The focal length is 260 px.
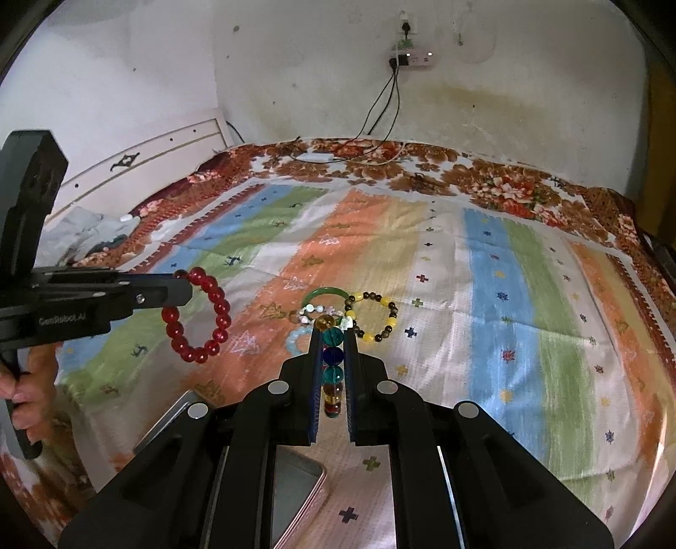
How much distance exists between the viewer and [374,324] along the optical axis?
33.9cm

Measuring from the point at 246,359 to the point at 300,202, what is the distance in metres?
0.476

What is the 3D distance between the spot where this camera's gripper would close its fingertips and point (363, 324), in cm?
21.7

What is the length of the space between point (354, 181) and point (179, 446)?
818mm

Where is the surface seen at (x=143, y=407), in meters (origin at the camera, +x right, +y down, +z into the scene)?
(-0.235, 0.158, 0.220)

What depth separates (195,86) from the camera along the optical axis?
88.5cm

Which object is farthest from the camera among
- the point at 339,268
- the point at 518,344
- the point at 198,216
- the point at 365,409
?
the point at 198,216

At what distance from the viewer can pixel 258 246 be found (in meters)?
0.499

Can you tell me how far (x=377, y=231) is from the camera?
536mm

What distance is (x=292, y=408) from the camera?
0.236 feet

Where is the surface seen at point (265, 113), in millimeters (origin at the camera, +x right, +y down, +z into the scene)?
(-345, -791, 1043)

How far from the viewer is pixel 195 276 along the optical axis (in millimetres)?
163

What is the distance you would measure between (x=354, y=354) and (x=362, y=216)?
515 mm

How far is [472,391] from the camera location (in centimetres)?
24.6

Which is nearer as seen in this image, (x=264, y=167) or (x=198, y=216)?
(x=198, y=216)

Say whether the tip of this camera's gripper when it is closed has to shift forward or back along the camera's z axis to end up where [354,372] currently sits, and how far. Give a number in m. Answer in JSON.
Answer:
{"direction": "back", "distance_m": 0.042}

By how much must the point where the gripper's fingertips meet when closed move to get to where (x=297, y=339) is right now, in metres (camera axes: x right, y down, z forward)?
(-0.051, 0.043, 0.194)

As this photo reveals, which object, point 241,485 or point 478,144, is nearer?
point 241,485

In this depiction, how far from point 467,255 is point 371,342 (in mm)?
273

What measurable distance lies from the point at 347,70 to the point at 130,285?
3.631 feet

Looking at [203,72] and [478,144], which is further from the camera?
[203,72]

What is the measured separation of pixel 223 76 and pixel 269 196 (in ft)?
3.030

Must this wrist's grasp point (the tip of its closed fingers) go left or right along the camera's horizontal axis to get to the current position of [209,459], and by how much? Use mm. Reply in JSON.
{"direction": "left", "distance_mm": 38}

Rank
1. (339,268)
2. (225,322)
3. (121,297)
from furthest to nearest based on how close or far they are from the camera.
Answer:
(339,268)
(225,322)
(121,297)

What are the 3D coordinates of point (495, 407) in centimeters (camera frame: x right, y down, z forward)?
(17.9, 14.7, 22.6)

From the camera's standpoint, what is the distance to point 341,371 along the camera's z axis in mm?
116

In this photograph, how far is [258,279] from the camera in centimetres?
42.0
